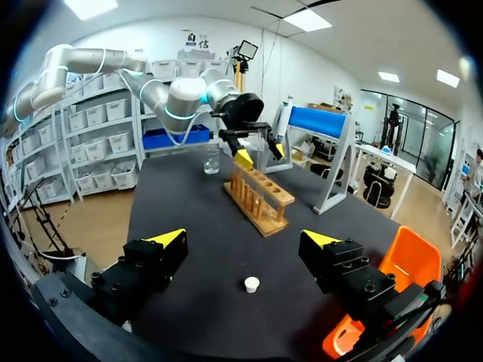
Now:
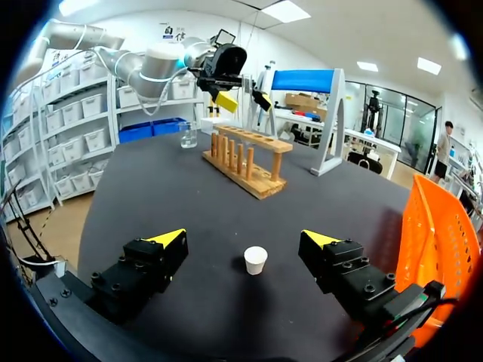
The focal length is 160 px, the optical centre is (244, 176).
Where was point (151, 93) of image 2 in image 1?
[176, 128]
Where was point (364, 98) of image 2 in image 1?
[386, 109]
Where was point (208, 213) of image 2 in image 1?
[225, 246]
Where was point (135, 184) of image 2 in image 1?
[166, 212]
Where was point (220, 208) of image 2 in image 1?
[234, 242]
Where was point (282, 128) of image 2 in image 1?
[302, 138]
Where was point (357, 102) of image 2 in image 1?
[378, 112]
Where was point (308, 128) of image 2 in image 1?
[328, 141]
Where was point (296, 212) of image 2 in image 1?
[289, 250]
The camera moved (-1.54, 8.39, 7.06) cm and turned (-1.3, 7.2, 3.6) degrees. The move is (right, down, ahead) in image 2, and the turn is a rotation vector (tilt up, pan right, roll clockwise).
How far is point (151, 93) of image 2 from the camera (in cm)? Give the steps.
Match in image 1: (176, 128)
Lens distortion: too large to triangulate
Estimated depth ~ 33.8 cm
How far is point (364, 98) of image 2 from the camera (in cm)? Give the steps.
Match in image 1: (386, 109)
Lens distortion: too large to triangulate
Estimated depth ~ 389.6 cm
